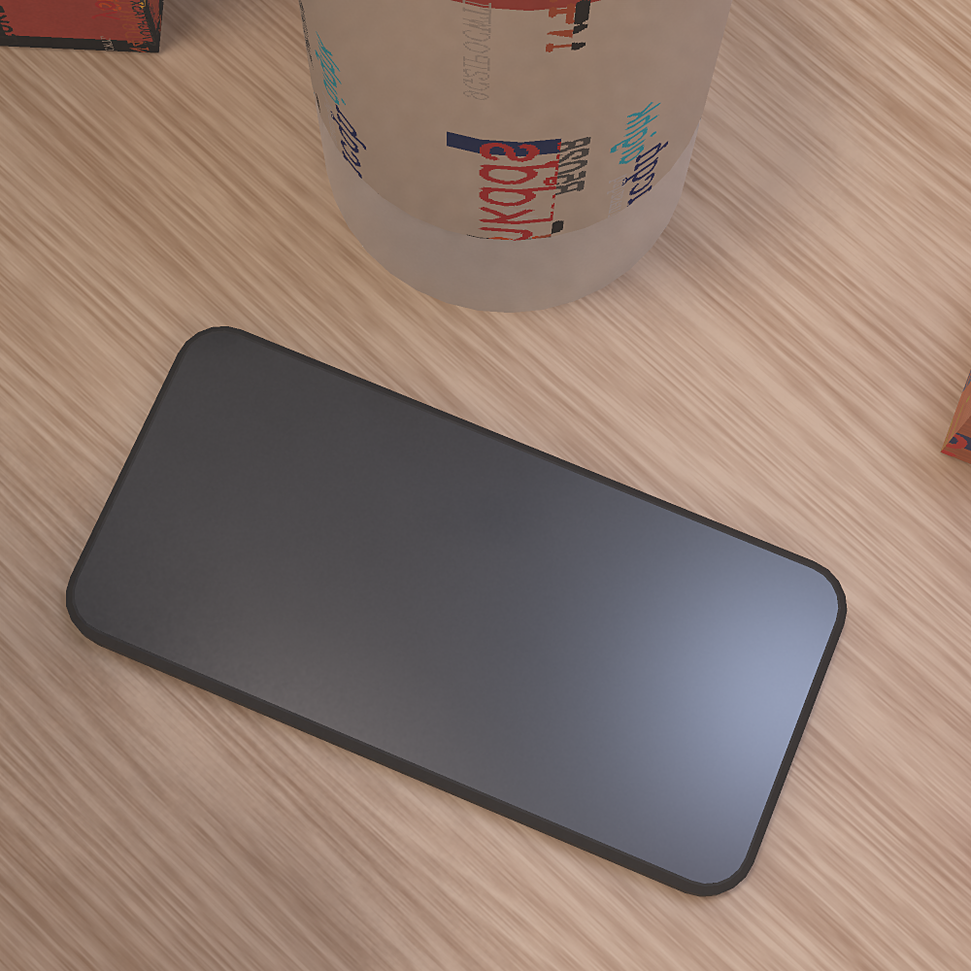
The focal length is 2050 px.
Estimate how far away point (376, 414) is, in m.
0.403
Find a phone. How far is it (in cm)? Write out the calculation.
Pixel: (461, 609)
Opposite edges: (123, 466), (797, 747)
Size in pixels = sqrt((797 - 123)^2 + (747 - 466)^2) = 730 px
Actual size ≈ 14.0 cm
Depth = focal length * actual size / size in pixels = 2050 * 14.0 / 730 = 39.3 cm
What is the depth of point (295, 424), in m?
0.402
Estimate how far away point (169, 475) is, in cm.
39.9
